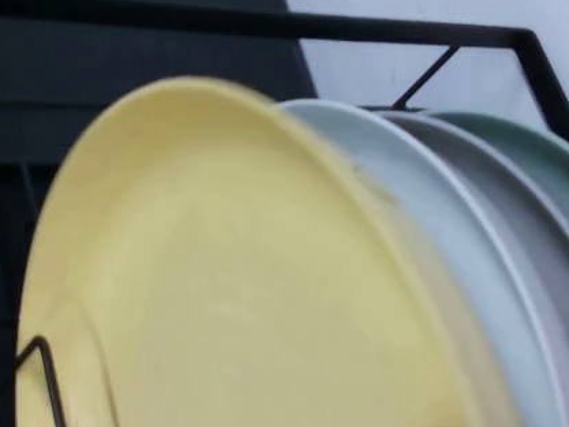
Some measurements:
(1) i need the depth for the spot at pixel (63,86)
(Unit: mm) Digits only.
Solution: 379
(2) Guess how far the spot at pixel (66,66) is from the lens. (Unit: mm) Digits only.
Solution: 384
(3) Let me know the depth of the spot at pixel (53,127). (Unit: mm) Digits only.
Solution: 356
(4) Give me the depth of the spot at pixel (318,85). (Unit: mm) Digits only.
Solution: 454
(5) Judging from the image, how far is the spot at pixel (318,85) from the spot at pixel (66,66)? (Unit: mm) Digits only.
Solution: 138
